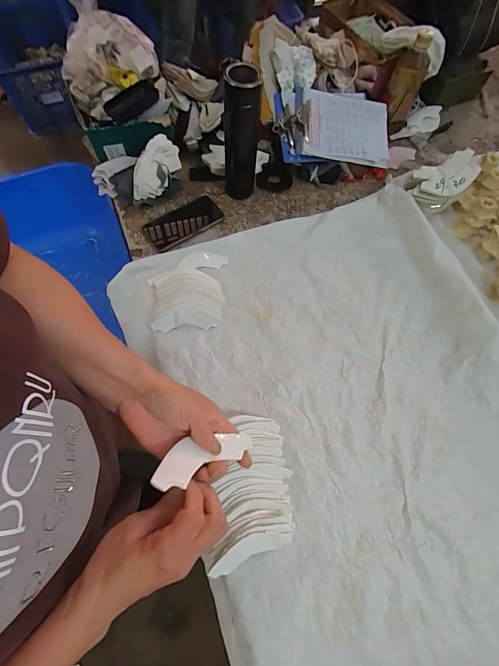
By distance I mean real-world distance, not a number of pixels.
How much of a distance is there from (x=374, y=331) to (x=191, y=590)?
998mm

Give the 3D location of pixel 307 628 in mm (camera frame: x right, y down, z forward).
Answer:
(78, 394, 402)

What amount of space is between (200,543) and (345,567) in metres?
0.303

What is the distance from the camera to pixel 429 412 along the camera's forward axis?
51.4 centimetres

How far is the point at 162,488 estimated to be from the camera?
239 millimetres

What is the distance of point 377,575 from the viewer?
16.77 inches

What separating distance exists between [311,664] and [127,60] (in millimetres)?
1086

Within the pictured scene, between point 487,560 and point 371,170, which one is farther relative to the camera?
point 371,170

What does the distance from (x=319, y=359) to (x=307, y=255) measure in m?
0.216

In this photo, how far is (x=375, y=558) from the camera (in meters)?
0.435

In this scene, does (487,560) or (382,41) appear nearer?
(487,560)

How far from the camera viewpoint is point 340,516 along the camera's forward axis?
1.485 ft

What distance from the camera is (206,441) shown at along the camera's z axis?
0.295m

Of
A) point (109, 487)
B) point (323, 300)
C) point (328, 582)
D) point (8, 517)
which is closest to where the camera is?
point (8, 517)

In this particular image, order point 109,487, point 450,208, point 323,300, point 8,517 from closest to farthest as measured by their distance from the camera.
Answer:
point 8,517
point 109,487
point 323,300
point 450,208

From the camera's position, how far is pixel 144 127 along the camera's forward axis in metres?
0.619

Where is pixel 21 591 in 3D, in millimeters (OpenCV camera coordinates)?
(-140, 159, 186)

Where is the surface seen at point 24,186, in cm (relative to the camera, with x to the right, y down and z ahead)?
(-60.7, -39.5, 81.4)

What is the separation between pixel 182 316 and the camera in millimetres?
541

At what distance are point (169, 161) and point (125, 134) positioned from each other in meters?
0.110

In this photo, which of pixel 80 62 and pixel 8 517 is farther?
pixel 80 62

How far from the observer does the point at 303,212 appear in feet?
2.197
